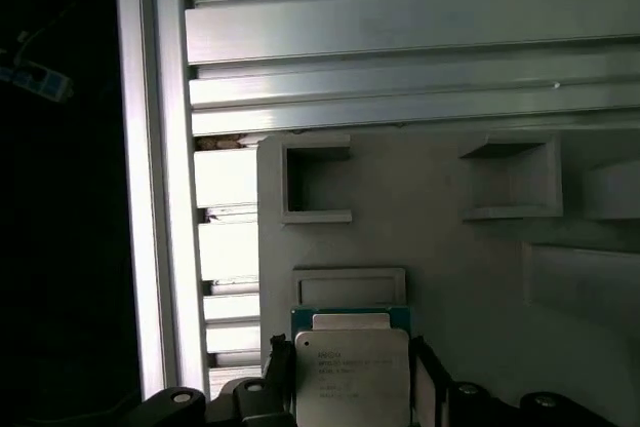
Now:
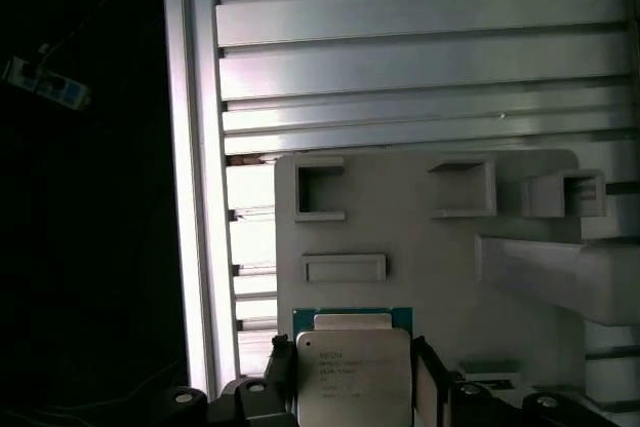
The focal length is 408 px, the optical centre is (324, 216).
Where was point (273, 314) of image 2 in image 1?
[253, 345]
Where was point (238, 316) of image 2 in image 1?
[209, 348]
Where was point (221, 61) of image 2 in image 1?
[187, 12]
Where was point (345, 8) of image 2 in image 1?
out of view
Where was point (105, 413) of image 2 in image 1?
[87, 426]
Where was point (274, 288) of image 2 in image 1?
[256, 312]
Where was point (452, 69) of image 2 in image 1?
[491, 24]
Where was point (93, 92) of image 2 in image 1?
[77, 84]
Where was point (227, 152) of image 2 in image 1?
[195, 132]
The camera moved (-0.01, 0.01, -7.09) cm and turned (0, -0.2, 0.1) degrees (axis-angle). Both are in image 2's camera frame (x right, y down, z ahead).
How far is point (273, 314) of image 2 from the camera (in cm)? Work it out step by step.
In image 1: (253, 345)
Lens distortion: small
Corrected for the turn = (253, 345) rotated by (0, 0.2, -0.1) degrees = (255, 345)
Shift in y = 345 - 314 = 31 px
Pixels from centre = 345 - 216 = 129 px
Depth = (focal length * move down - pixels from centre * move ahead) / shift = (408 * 0.01 - 129 * (-7.09)) / 31 = (4.08 - (-914.61)) / 31 = 918.69 / 31 = 29.6 cm
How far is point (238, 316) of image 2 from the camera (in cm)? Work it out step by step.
In image 1: (209, 348)
Lens distortion: small
Corrected for the turn = (209, 348) rotated by (0, 0.2, -0.1) degrees = (211, 348)
Shift in y = 348 - 316 = 32 px
Pixels from centre = 348 - 216 = 132 px
Depth = (focal length * move down - pixels from centre * move ahead) / shift = (408 * 0.01 - 132 * (-7.09)) / 32 = (4.08 - (-935.88)) / 32 = 939.96 / 32 = 29.4 cm
